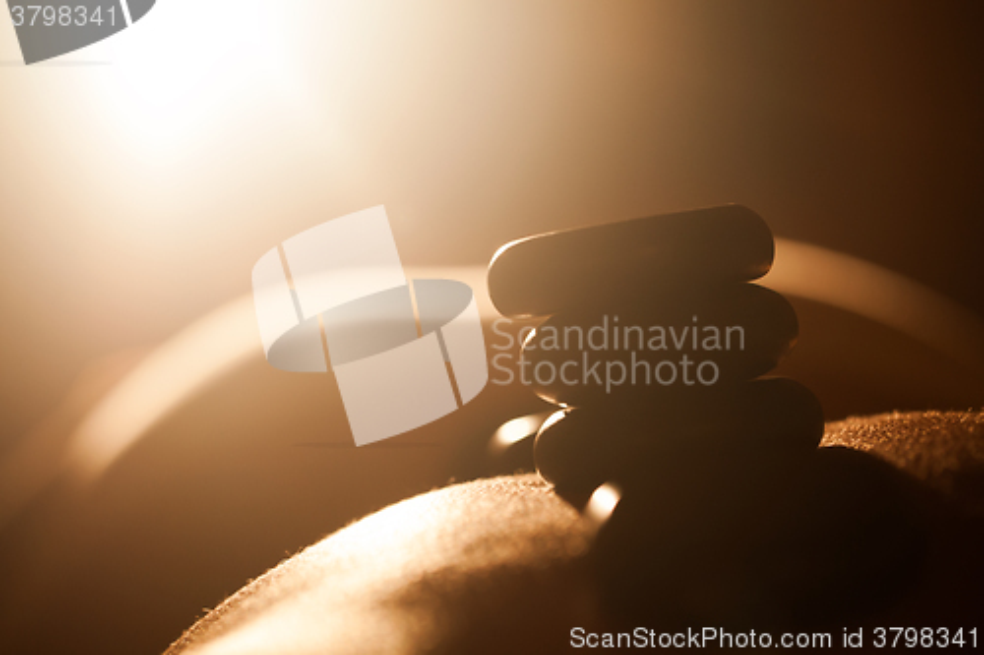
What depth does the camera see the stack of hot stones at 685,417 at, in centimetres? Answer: about 16.8 cm
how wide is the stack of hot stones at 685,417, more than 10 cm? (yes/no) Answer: no
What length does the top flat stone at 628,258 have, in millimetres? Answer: about 68 mm
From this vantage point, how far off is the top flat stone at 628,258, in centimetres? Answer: about 16.9 cm
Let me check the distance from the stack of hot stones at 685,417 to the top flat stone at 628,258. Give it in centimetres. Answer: about 4.0 cm
